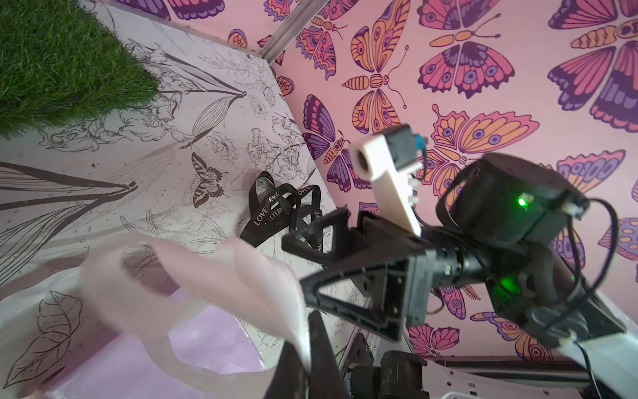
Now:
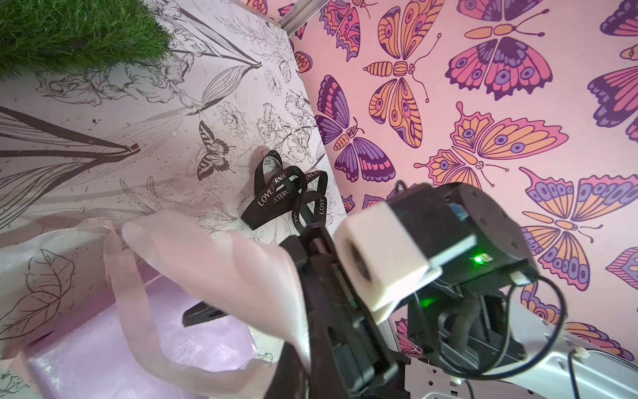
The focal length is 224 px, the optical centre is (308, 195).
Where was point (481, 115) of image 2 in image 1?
[457, 113]
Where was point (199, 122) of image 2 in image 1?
[191, 154]
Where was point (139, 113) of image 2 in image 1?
[134, 153]
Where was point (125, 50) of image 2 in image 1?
[118, 98]
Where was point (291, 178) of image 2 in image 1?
[285, 195]
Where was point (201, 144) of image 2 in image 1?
[195, 173]
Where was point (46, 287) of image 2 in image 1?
[56, 327]
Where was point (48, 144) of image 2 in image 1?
[52, 192]
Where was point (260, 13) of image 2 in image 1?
[241, 47]
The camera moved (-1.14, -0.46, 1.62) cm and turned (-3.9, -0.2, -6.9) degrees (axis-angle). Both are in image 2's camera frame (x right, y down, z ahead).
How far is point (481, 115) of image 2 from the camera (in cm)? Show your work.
Same point in image 1: (457, 113)
Lens distortion: small
Corrected for the turn = (457, 113) rotated by (3.9, 0.2, 6.9) degrees = (472, 114)
Parallax in x = 472 − 481 = -9 px, too small to triangulate
Depth by eye ≈ 47.7 cm
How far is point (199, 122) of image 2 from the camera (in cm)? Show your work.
Same point in image 1: (191, 154)
Lens distortion: small
Corrected for the turn = (191, 154) rotated by (3.9, 0.2, 6.9) degrees = (197, 124)
Parallax in x = 197 − 199 = -2 px, too small to triangulate
Depth by eye ≈ 34.8 cm
